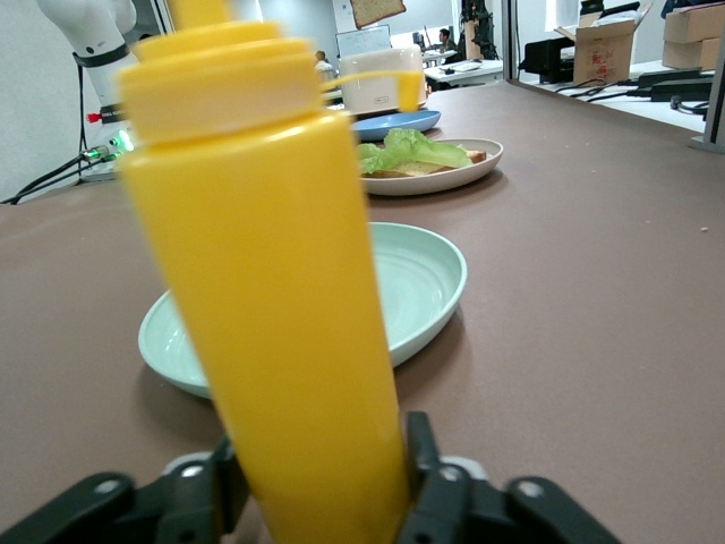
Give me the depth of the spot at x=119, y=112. 38.9 inches
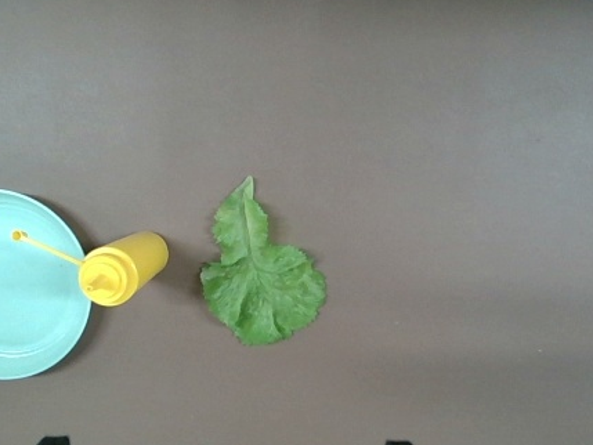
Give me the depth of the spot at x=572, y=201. 22.2 inches
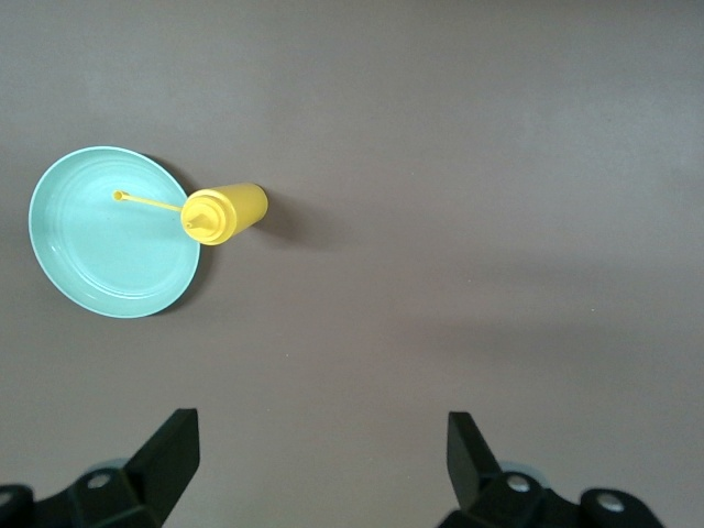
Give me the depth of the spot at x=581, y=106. 18.2 inches
